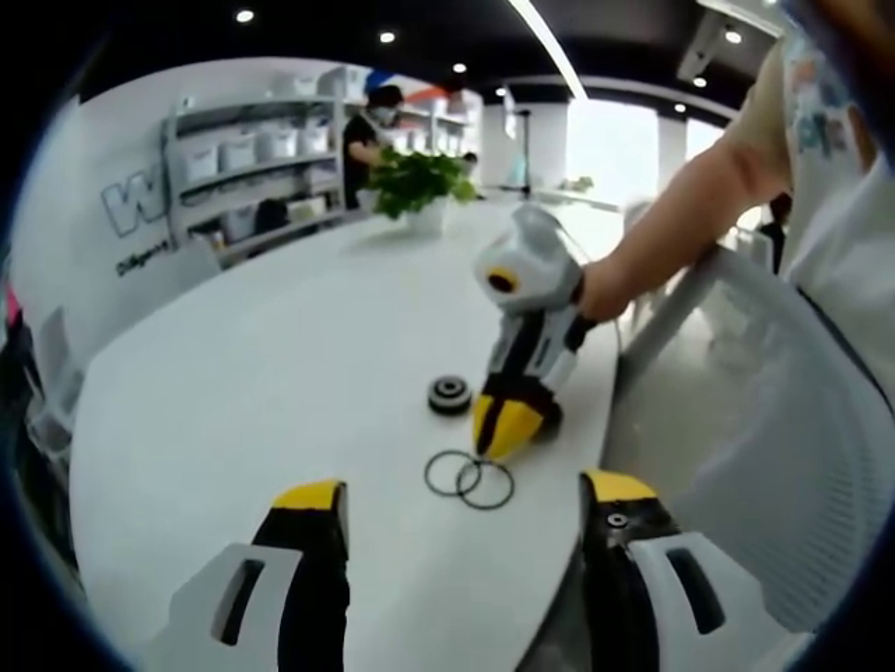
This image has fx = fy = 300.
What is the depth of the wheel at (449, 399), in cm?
29.2
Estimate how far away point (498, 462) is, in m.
0.23
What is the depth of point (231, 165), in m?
1.29
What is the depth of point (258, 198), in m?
1.97
